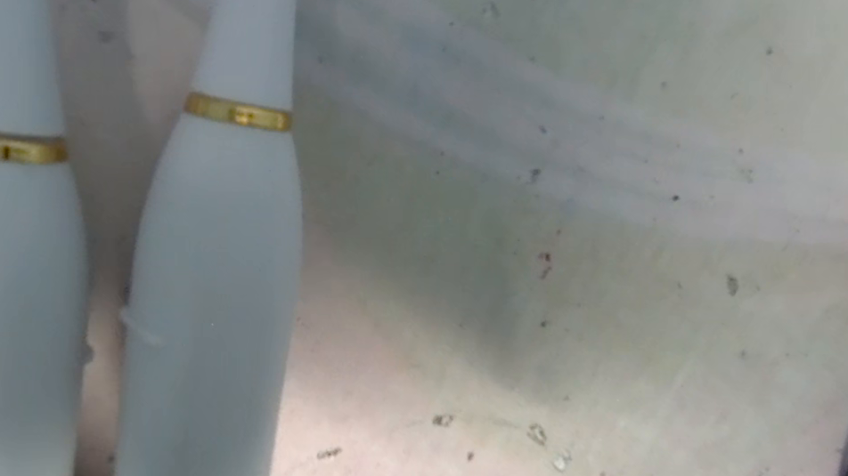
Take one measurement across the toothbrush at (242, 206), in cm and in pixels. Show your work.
Physical size ≈ 2.1 cm
Edge pixels: (149, 192), (300, 215)
Apparent size = √((300 − 149)² + (215 − 192)²) = 153 px
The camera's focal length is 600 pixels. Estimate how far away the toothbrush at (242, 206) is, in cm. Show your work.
Depth = focal length × physical size / apparent size = 600 × 2.1 / 153 = 8.2 cm
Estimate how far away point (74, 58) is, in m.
0.086
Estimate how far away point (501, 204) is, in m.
0.105
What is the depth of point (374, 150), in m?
0.098
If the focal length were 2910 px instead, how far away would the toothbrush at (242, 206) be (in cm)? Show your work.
Depth = focal length × physical size / apparent size = 2910 × 2.1 / 153 = 39.9 cm
